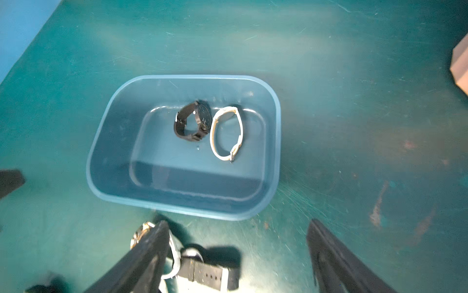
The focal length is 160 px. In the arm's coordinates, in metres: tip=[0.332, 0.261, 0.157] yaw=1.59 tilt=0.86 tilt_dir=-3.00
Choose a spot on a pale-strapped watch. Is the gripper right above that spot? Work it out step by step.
Pale-strapped watch: at (225, 110)
Spot straight below the gripper: (248, 222)
Offset right in the picture ~ -0.029 m
Offset up in the picture ~ 0.146 m
Picture right, in the arm's axes = (cos(yaw), sin(yaw)) = (cos(1.59), sin(1.59)) = (-0.019, 1.000)
Picture up, in the arm's axes = (-sin(yaw), cos(yaw)) = (-1.000, -0.019)
Move = offset right * picture right + offset up * picture up = -0.029 * (-0.019, 1.000) + 0.146 * (-1.000, -0.019) = (-0.145, -0.032) m
Target = tip + move = (0.332, 0.261) + (-0.145, -0.032) = (0.187, 0.229) m
Length of the move = sqrt((-0.145)**2 + (-0.032)**2) = 0.148 m
Lined up (within 0.02 m)? 0.148 >= 0.02, so no
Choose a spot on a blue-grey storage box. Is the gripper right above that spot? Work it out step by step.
Blue-grey storage box: at (148, 169)
Spot straight below the gripper: (248, 222)
Offset right in the picture ~ -0.159 m
Offset up in the picture ~ 0.072 m
Picture right, in the arm's axes = (cos(yaw), sin(yaw)) = (cos(1.59), sin(1.59)) = (-0.019, 1.000)
Picture up, in the arm's axes = (-sin(yaw), cos(yaw)) = (-1.000, -0.019)
Move = offset right * picture right + offset up * picture up = -0.159 * (-0.019, 1.000) + 0.072 * (-1.000, -0.019) = (-0.069, -0.160) m
Target = tip + move = (0.332, 0.261) + (-0.069, -0.160) = (0.263, 0.101) m
Length of the move = sqrt((-0.069)**2 + (-0.160)**2) = 0.174 m
Lined up (within 0.02 m)? 0.174 >= 0.02, so no
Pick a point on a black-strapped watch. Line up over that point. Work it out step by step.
Black-strapped watch: at (197, 109)
Spot straight below the gripper: (248, 222)
Offset right in the picture ~ -0.069 m
Offset up in the picture ~ 0.144 m
Picture right, in the arm's axes = (cos(yaw), sin(yaw)) = (cos(1.59), sin(1.59)) = (-0.019, 1.000)
Picture up, in the arm's axes = (-sin(yaw), cos(yaw)) = (-1.000, -0.019)
Move = offset right * picture right + offset up * picture up = -0.069 * (-0.019, 1.000) + 0.144 * (-1.000, -0.019) = (-0.143, -0.072) m
Target = tip + move = (0.332, 0.261) + (-0.143, -0.072) = (0.189, 0.189) m
Length of the move = sqrt((-0.143)**2 + (-0.072)**2) = 0.160 m
Lined up already (within 0.02 m)? 0.160 >= 0.02, so no
